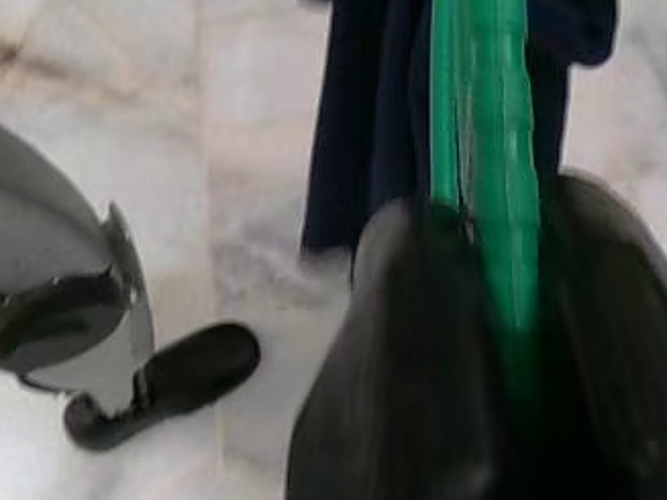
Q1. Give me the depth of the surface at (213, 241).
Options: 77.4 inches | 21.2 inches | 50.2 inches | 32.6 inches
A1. 32.6 inches

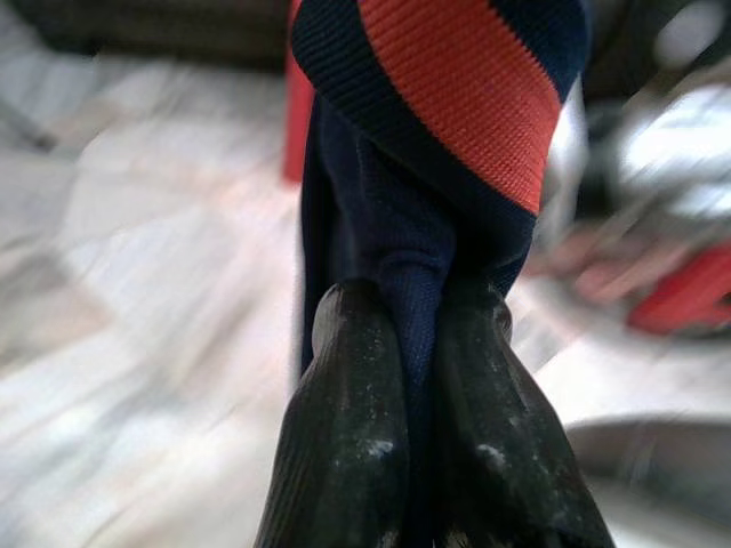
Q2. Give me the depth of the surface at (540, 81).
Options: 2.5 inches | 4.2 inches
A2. 2.5 inches

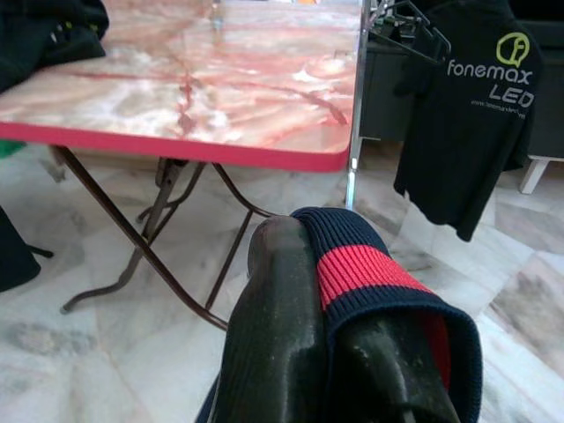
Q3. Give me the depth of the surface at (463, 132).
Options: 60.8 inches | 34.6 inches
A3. 34.6 inches

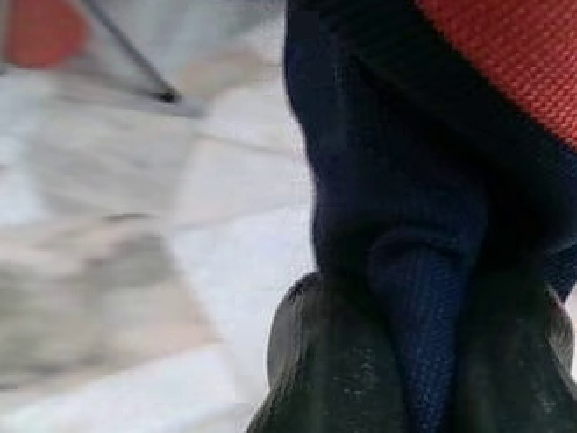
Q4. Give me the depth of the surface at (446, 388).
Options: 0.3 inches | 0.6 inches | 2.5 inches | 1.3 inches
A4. 2.5 inches

